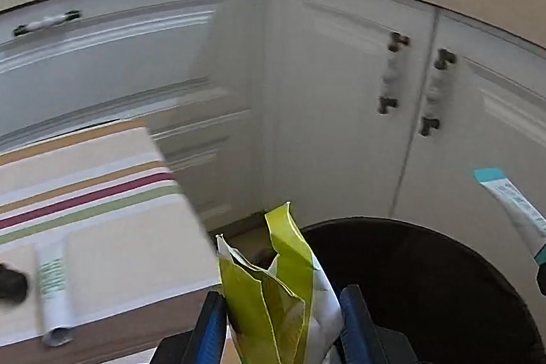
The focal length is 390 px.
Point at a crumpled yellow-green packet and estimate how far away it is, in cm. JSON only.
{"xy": [277, 319], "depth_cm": 10.7}
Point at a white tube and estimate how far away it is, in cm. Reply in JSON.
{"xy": [54, 291], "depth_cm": 19.2}
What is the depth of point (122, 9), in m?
0.561
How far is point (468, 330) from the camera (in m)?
0.343
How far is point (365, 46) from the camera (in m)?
0.531
